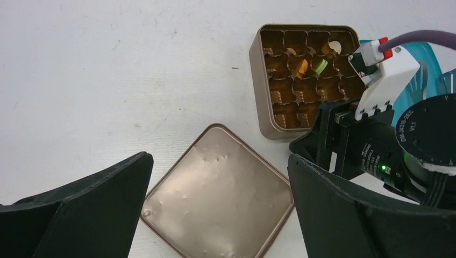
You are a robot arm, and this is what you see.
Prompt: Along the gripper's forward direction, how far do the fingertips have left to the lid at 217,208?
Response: 5 cm.

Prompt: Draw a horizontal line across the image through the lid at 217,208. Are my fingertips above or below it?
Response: Above.

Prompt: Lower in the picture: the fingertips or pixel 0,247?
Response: Pixel 0,247.

